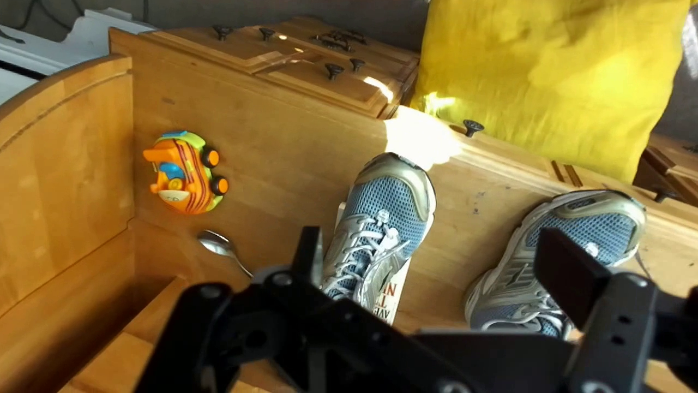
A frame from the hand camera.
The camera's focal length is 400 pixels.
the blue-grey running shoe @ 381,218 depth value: 17.1 inches
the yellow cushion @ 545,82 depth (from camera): 24.4 inches
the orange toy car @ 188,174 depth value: 21.5 inches
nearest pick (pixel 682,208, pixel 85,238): Pixel 682,208
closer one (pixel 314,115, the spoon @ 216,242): Pixel 314,115
